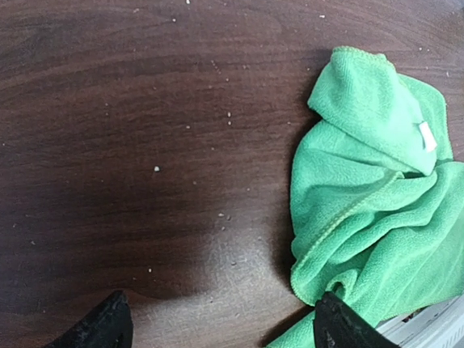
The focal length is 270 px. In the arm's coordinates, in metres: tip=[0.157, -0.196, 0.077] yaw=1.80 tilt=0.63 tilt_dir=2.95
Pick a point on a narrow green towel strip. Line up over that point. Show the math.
Narrow green towel strip: at (381, 200)
Going straight down, the gripper lands at: (191, 269)
Error right in the image ≈ 0.135 m
Error up in the image ≈ 0.040 m
Image right, in the arm's axes = (cos(yaw), sin(yaw)) = (cos(1.80), sin(1.80)) = (-0.227, 0.974)
Image up, in the arm's axes = (-sin(yaw), cos(yaw)) = (-0.974, -0.227)
Move = error right · image right + error up · image up = 0.135 · (-0.227, 0.974) + 0.040 · (-0.974, -0.227) = (-0.070, 0.122) m
Goal = tip + move = (0.157, -0.196) + (-0.070, 0.122) = (0.087, -0.074) m
Distance to move = √((-0.070)² + 0.122²) = 0.141 m
Lined up already (within 0.02 m)? 0.141 ≥ 0.02, so no
